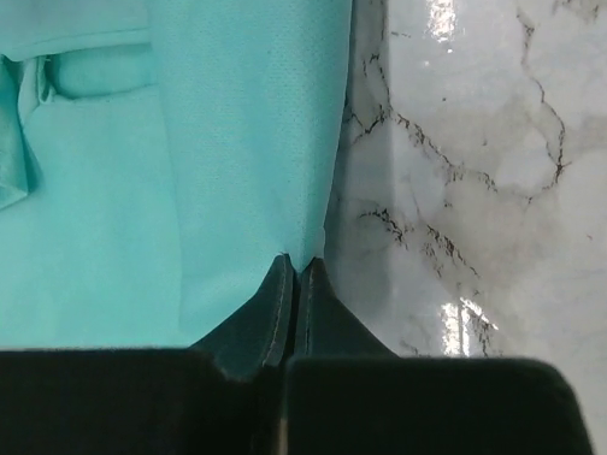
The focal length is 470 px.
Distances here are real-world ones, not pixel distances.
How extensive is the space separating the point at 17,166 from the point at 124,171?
2.41 inches

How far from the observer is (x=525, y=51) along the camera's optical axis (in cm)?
14.2

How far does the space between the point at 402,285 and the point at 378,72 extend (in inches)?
3.09

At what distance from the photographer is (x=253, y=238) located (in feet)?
0.542

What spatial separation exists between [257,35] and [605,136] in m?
0.113

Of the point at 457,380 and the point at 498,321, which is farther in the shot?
the point at 498,321

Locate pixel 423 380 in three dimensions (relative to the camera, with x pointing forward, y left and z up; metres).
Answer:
(0.032, -0.008, -0.010)

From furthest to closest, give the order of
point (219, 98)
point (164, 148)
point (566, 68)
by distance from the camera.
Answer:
point (164, 148) > point (219, 98) > point (566, 68)

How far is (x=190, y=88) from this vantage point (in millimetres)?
166

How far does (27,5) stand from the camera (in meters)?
0.206

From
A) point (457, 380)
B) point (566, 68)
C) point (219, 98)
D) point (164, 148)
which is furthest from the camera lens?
point (164, 148)

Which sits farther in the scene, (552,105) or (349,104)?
(349,104)

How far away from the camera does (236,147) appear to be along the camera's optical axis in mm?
162

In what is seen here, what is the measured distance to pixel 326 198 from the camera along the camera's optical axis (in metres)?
0.156

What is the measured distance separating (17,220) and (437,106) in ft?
0.700

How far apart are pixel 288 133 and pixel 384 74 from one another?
0.140ft

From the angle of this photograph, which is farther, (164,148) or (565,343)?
(164,148)

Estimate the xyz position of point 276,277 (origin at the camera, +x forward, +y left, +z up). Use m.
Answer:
(0.124, 0.007, -0.013)

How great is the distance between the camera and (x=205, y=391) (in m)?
0.042

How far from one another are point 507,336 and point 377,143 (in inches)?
3.26

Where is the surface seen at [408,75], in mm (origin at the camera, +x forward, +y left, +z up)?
(159, -36, 52)

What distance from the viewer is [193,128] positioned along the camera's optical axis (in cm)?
16.9

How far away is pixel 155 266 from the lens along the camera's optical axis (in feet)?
0.678
